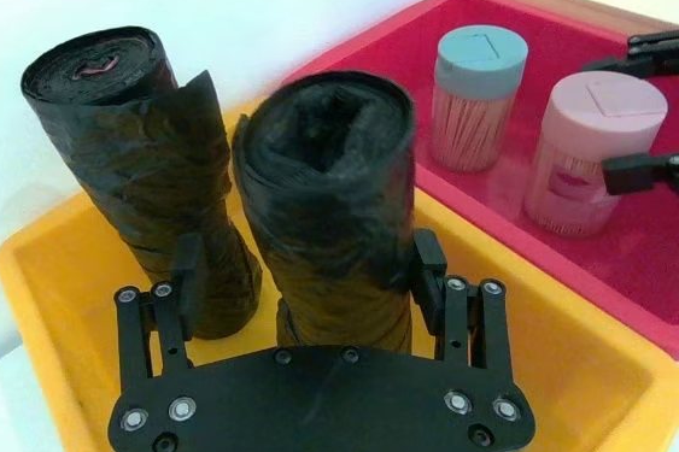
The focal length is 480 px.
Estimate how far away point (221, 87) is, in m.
0.279
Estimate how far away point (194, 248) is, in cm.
16.2
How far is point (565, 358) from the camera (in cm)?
18.1
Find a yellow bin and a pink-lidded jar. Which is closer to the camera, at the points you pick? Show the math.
Yellow bin: at (600, 387), depth ~ 17.3 cm
Pink-lidded jar: at (602, 113), depth ~ 22.0 cm
Comparison: 17.3 < 22.0
Closer: yellow bin
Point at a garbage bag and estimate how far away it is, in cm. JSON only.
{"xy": [139, 138], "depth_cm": 14.4}
